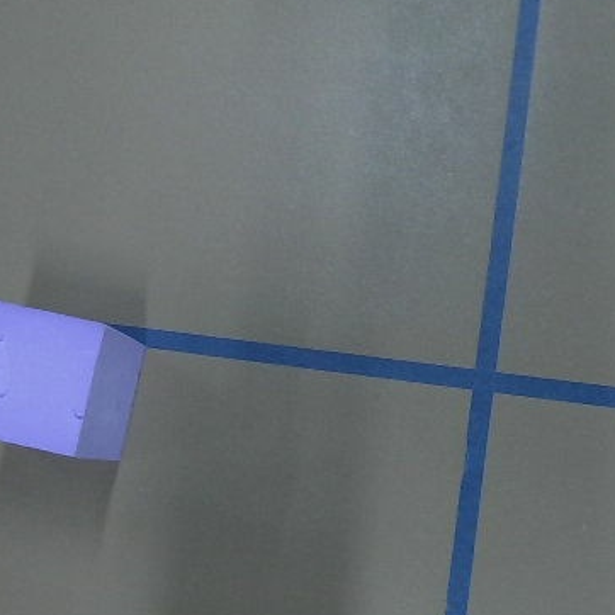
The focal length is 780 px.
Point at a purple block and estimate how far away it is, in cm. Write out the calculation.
Pixel: (48, 379)
Opposite edges: (32, 447), (62, 315)
Span in the image = sqrt((62 - 32)^2 + (447 - 315)^2) = 135 px
Actual span: about 6.0 cm
Distance from the camera = focal length * actual span / span in the image = 780 * 6.0 / 135 = 34.7 cm
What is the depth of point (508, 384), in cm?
38.0
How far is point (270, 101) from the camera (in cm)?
41.1
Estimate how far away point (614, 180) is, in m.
0.386
